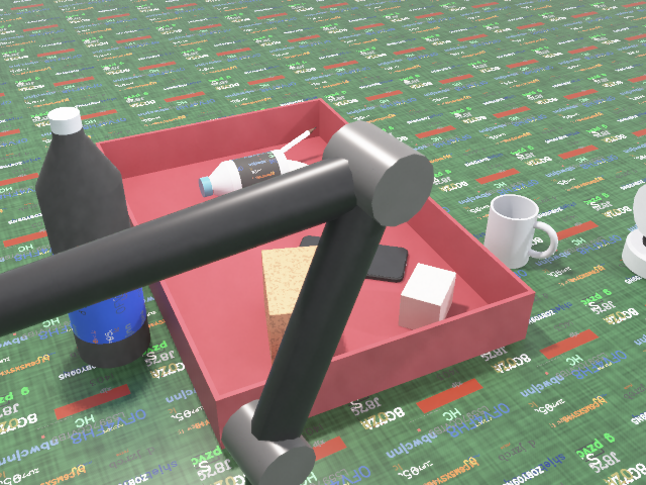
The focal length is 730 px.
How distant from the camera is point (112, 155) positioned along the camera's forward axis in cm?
119.0

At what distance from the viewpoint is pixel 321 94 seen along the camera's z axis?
59.14 inches

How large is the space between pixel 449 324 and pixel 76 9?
152.3cm

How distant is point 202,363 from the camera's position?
2.545ft

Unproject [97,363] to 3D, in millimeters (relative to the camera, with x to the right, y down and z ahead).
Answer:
(-268, 143, 869)

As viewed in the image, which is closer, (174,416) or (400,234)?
(174,416)

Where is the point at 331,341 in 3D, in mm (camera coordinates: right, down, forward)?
(6, 69, 516)

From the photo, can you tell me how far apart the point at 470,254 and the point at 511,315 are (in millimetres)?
124

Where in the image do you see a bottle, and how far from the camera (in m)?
(84, 216), 0.748 m

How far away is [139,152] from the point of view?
1208 millimetres

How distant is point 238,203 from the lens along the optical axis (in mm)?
470

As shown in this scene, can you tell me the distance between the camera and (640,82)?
155.8 cm

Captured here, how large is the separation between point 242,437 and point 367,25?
1464mm

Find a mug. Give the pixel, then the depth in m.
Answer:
(516, 232), 0.996 m

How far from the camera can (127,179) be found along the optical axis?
48.04 inches

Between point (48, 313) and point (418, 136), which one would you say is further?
point (418, 136)

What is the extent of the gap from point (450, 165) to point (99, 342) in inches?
27.01

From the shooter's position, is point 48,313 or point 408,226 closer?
point 48,313

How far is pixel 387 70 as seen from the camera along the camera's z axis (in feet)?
5.27

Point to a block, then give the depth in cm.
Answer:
(426,297), 89.6 cm
